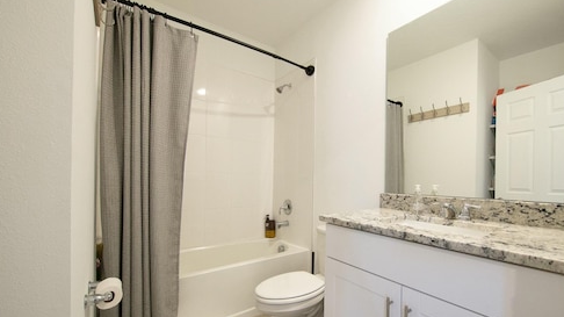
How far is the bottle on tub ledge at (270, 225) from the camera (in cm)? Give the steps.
Edge pixels: (269, 214), (269, 238)
Physical size ~ 25.3 cm
Size in the image = 238 - 214 = 24 px
Focal length ~ 230 px
Distance = focal length * physical size / size in the image = 230 * 25.3 / 24 = 242.5 cm
